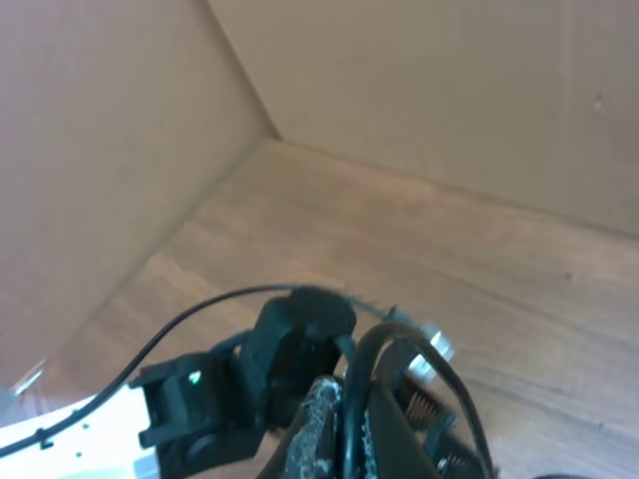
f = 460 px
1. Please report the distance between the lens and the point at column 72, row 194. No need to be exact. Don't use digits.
thirty-six inches
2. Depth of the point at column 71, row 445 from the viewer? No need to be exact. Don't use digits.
twelve inches
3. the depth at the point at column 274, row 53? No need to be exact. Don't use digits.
thirty-five inches
